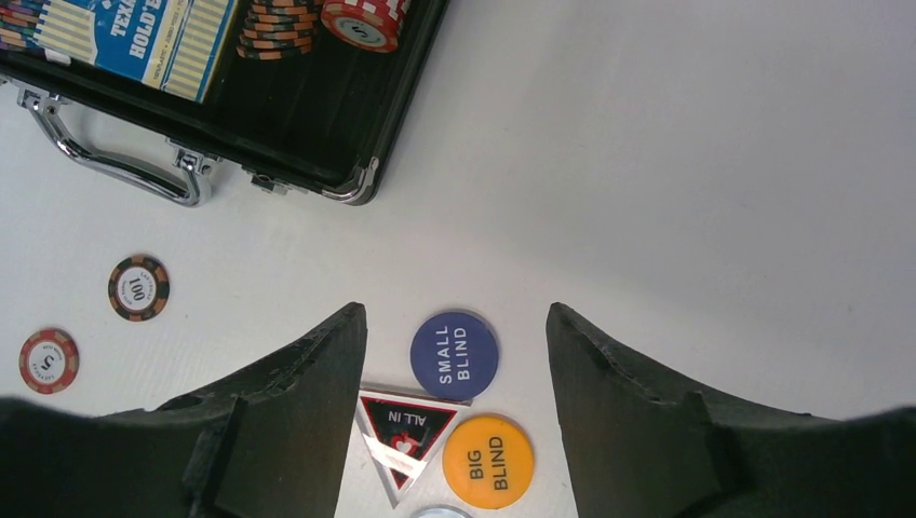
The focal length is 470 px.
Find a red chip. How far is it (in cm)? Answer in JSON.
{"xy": [49, 355], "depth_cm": 29.0}
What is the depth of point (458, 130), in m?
0.257
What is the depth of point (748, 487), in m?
0.053
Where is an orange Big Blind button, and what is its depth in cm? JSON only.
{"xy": [487, 453], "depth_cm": 24.7}
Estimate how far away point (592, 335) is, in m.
0.112
